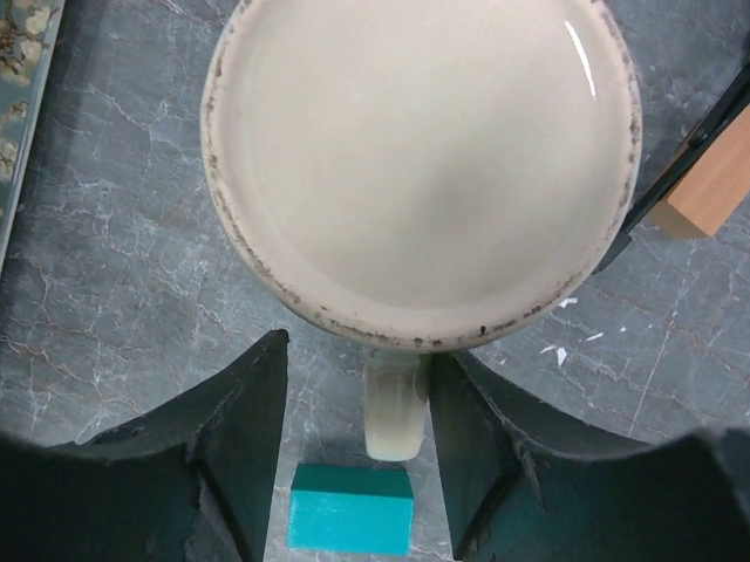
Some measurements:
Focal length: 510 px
Is `depth(the cream mug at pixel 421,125) - depth(the teal block at pixel 352,502)` negative or positive?
Options: positive | negative
negative
If the picture were flipped upside down, would the cream mug be above the teal block at pixel 352,502?
Options: no | yes
no
Using a camera frame where z increases straight out from the lens, is the z value of the cream mug smaller than that of the teal block at pixel 352,502?
Options: no | yes
yes
Suppose the photo is turned upside down. Does the teal block at pixel 352,502 end up nearer the top than the cream mug?
Options: no | yes
yes
